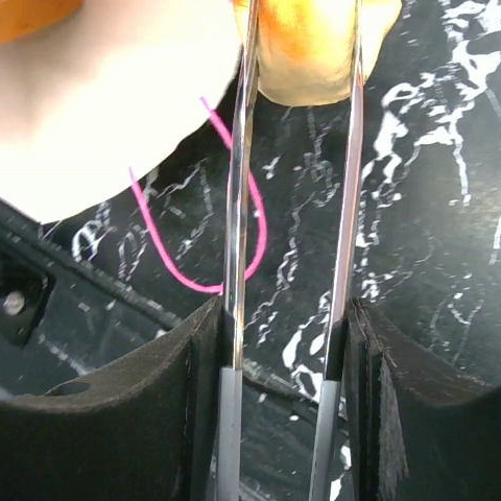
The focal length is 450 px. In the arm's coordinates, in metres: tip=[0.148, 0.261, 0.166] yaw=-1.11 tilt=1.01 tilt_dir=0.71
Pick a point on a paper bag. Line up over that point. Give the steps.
Paper bag: pixel (54, 109)
Spot straight below the gripper: (379, 299)
Offset right in the picture ~ -0.182 m
Offset up in the picture ~ 0.119 m
Picture right, in the arm's axes = (cos(yaw), sin(yaw)) = (cos(-1.11), sin(-1.11)) = (0.445, -0.896)
Picture up, in the arm's axes = (-sin(yaw), cos(yaw)) = (0.896, 0.445)
Move = offset right * picture right + offset up * picture up = -0.182 * (0.445, -0.896) + 0.119 * (0.896, 0.445) = (0.026, 0.216) m
Target = tip + move = (0.148, 0.261) + (0.026, 0.216) = (0.174, 0.477) m
Distance to move = sqrt(0.026**2 + 0.216**2) = 0.218 m
Lined up before the move (within 0.02 m)? 0.218 >= 0.02, so no
